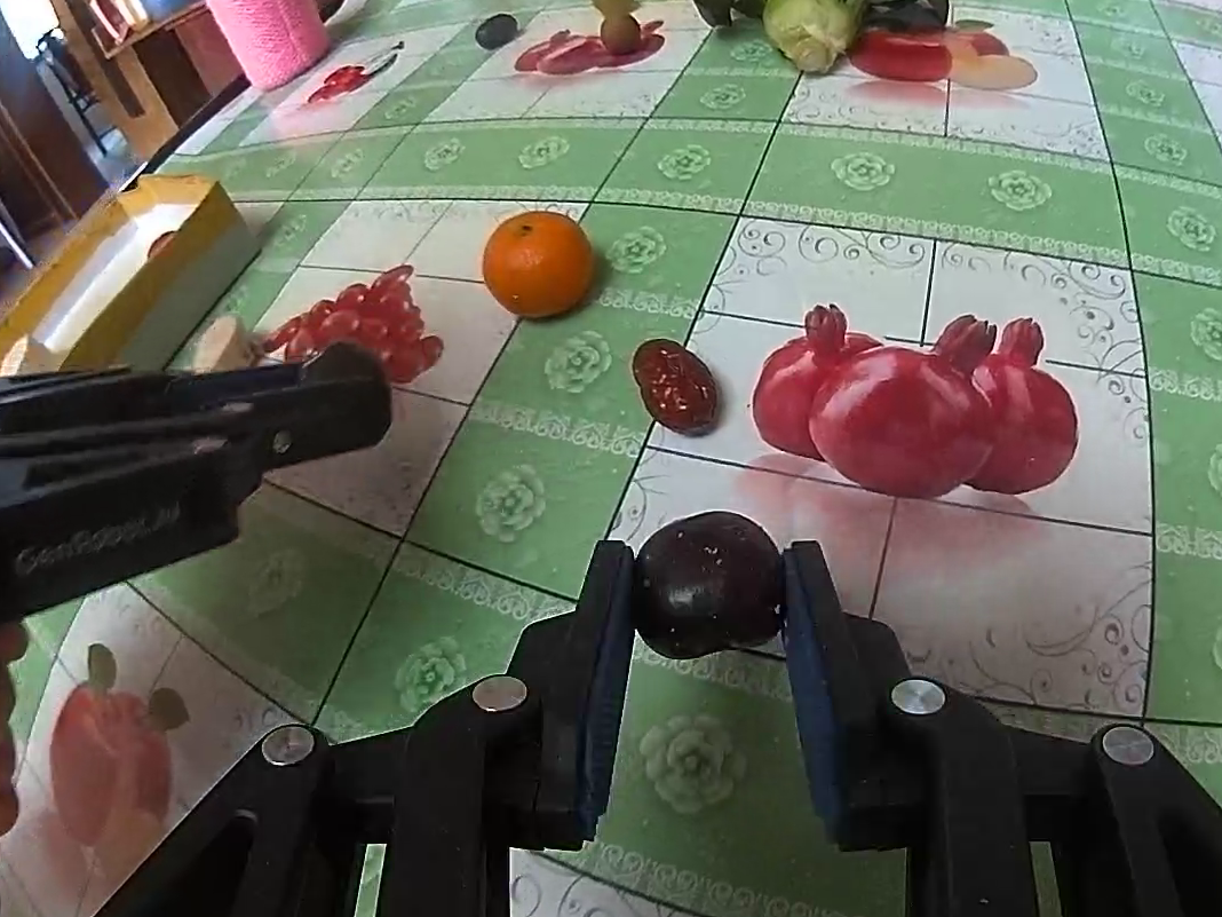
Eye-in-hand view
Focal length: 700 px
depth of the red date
About 18.1 centimeters.
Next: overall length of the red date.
About 2.9 centimeters.
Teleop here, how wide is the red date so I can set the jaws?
About 1.9 centimeters.
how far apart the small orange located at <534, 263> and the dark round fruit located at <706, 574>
About 12.5 centimeters.
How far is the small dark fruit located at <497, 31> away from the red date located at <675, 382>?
About 31.1 centimeters.
